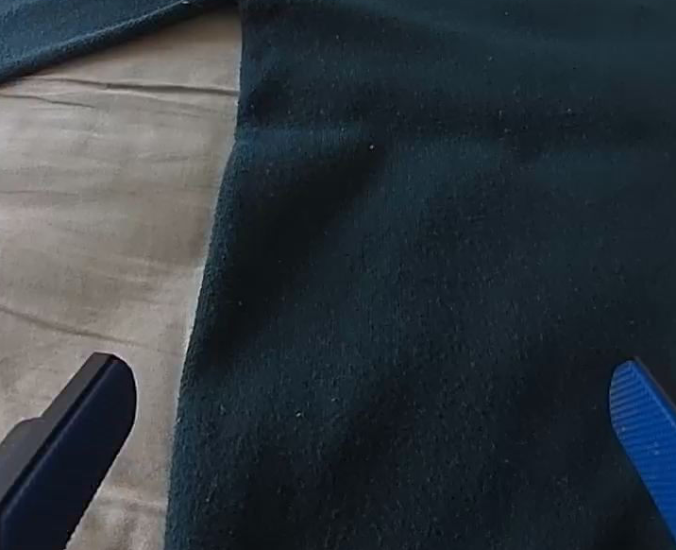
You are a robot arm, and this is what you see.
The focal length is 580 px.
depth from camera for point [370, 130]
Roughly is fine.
11 inches
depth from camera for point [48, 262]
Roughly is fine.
10 inches
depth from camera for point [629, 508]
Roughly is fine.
7 inches
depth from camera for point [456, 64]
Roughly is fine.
12 inches
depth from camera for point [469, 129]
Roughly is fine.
11 inches
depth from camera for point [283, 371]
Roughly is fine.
8 inches
